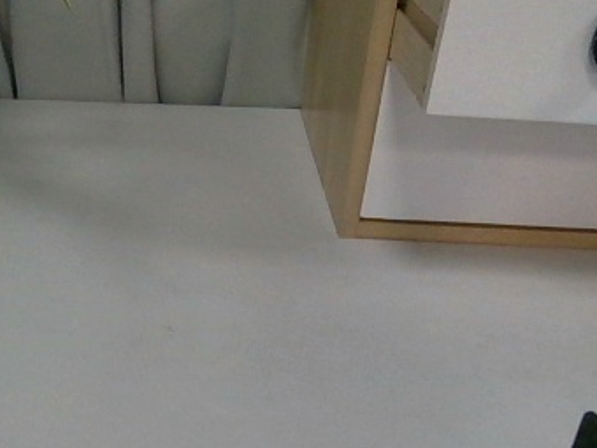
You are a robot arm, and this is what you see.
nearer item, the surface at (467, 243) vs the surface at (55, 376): surface at (55, 376)
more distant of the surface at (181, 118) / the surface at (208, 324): surface at (181, 118)
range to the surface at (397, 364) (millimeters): 351
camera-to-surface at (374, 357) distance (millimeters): 355
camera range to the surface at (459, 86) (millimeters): 321
